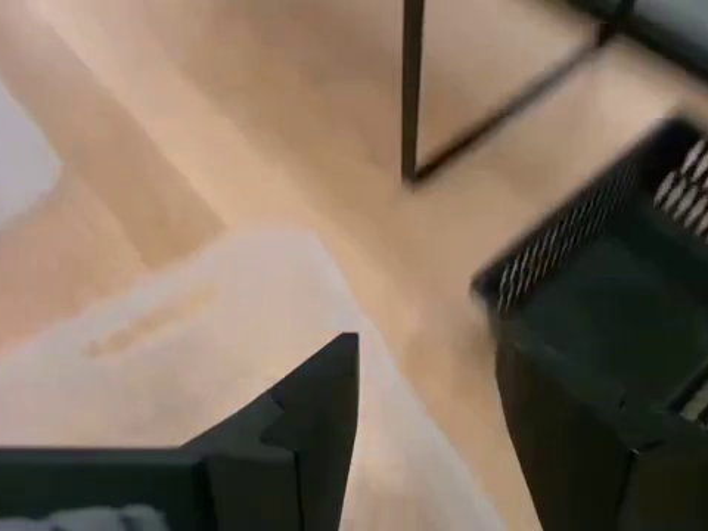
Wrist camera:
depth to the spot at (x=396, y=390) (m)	0.231
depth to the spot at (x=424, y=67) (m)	0.326
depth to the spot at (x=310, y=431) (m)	0.063
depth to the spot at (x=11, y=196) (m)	0.297
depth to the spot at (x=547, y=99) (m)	0.308
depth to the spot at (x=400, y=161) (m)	0.292
